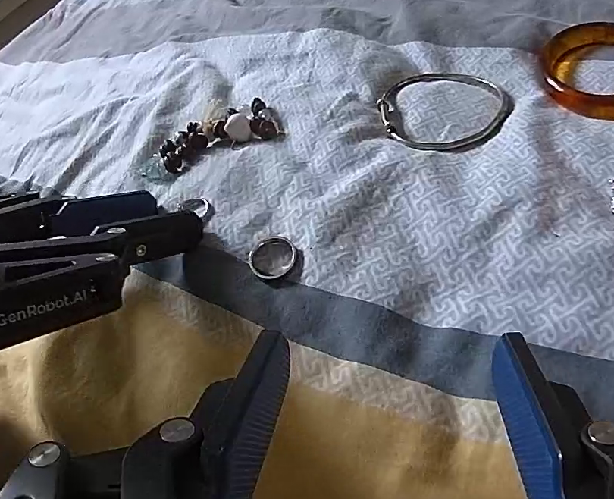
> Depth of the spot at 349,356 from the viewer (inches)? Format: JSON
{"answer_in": 6.3}
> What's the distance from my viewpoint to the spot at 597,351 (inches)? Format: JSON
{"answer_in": 5.0}
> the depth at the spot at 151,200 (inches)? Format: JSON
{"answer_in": 9.2}
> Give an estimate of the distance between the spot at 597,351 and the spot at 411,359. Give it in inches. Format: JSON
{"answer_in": 2.5}
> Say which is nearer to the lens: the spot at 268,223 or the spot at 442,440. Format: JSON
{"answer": "spot at 442,440"}
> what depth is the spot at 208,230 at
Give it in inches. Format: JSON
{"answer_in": 8.6}
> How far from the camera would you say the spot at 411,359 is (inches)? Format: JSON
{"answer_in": 5.9}
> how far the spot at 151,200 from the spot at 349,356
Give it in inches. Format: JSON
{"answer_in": 5.3}
